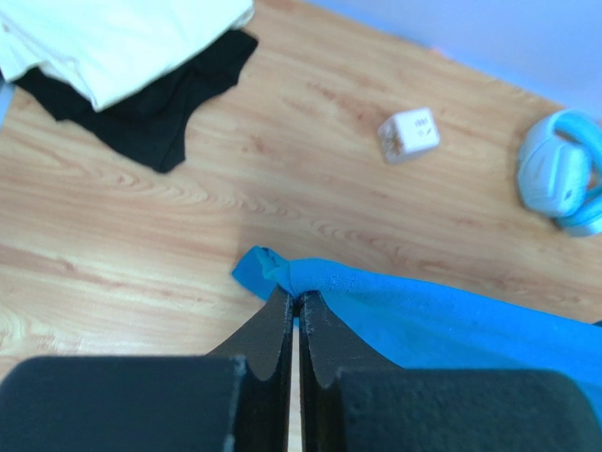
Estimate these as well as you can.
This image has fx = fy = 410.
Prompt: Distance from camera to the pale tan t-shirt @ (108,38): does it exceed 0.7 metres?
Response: no

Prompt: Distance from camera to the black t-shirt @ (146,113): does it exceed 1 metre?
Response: no

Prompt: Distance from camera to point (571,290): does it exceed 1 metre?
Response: no

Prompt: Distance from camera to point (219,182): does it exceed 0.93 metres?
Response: no

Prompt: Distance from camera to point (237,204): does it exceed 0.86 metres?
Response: no

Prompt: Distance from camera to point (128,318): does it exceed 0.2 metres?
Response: yes

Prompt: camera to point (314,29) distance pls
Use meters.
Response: 0.599 metres

